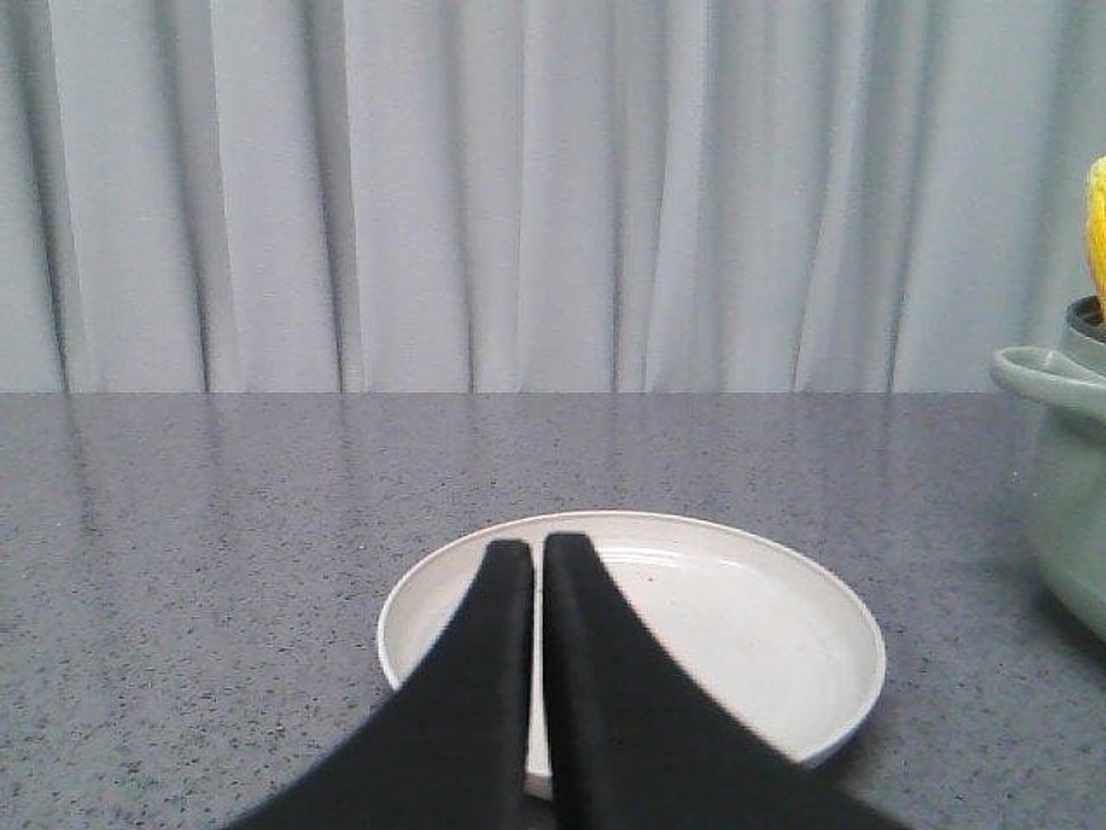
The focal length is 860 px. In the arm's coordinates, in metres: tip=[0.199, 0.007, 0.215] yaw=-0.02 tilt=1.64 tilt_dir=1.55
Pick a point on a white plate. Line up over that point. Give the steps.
White plate: at (724, 640)
Spot straight below the gripper: below the image
Gap right in the image ≈ 0.083 m
Gap up in the image ≈ 0.203 m
Image right, in the arm's axes = (cos(yaw), sin(yaw)) = (cos(-0.02), sin(-0.02)) = (1.000, -0.020)
Image up, in the arm's axes = (-sin(yaw), cos(yaw)) = (0.020, 1.000)
Move = gap right · image right + gap up · image up = 0.083 · (1.000, -0.020) + 0.203 · (0.020, 1.000) = (0.087, 0.201) m
New position = tip + move = (0.199, 0.007) + (0.087, 0.201) = (0.286, 0.208) m
Length of the move = √(0.087² + 0.201²) = 0.219 m
Lined up to begin with (within 0.02 m)? 0.219 ≥ 0.02, so no
